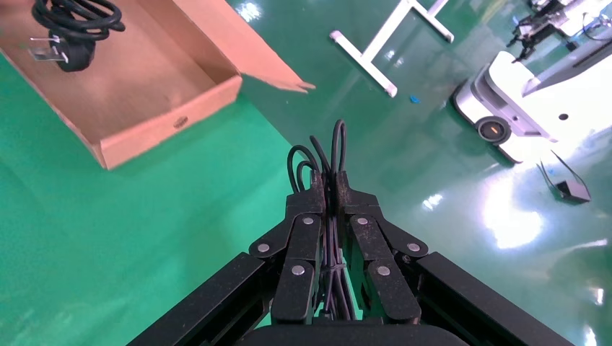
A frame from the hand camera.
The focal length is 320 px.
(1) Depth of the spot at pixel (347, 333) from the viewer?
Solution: 6.5 centimeters
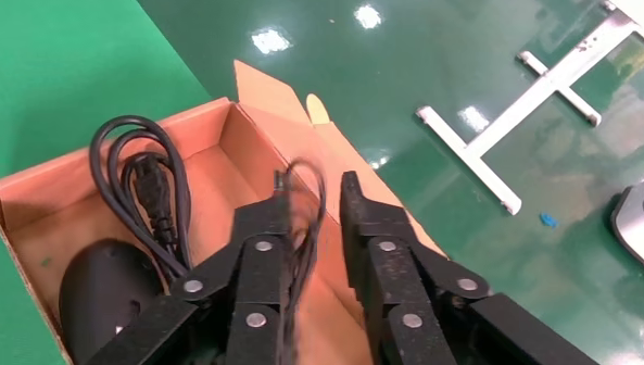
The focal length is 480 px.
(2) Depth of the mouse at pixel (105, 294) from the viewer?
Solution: 25.7 centimeters
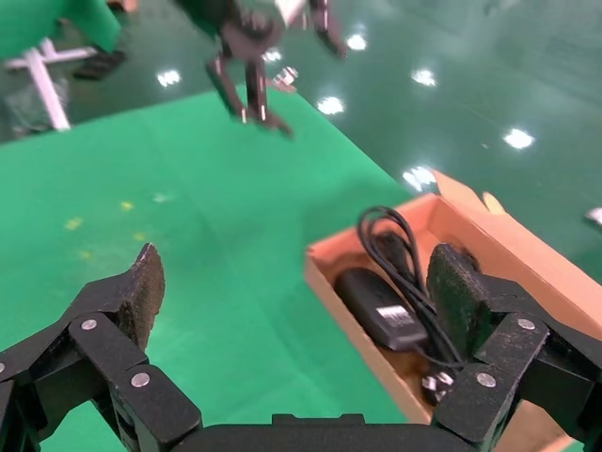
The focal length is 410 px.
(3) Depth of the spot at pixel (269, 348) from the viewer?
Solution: 38.9 centimeters
